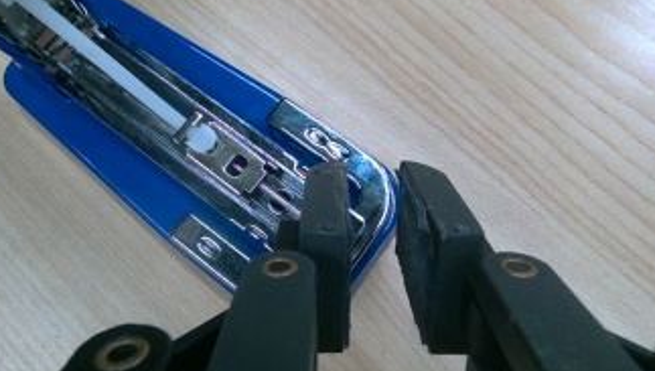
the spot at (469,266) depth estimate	7.0 cm
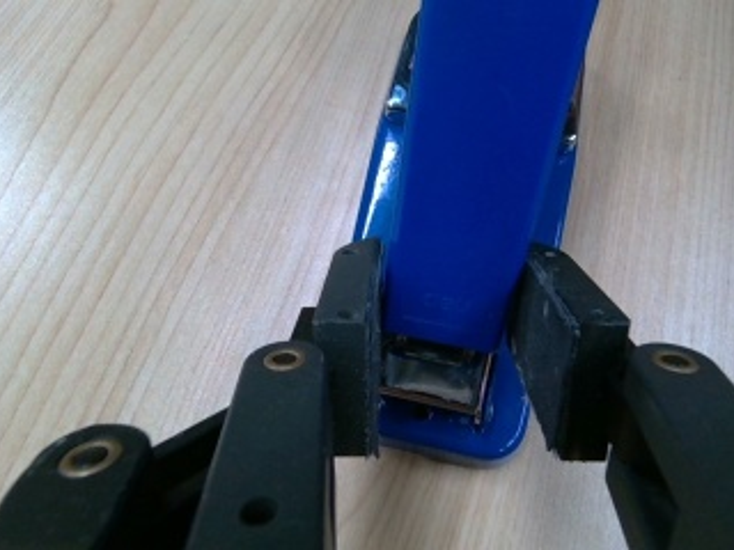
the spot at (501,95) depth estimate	7.2 cm
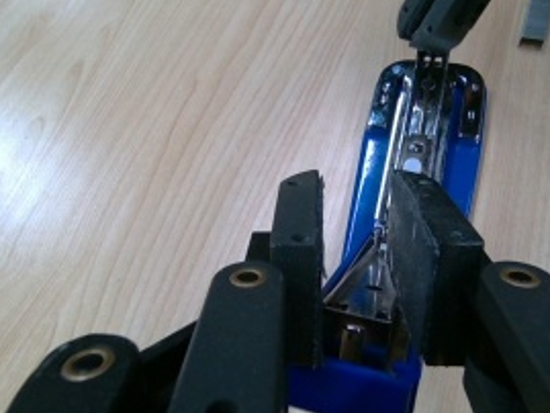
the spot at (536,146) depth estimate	20.7 cm
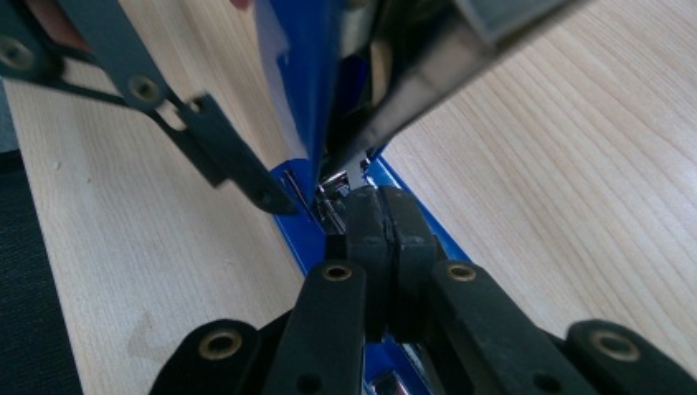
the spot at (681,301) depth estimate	13.4 cm
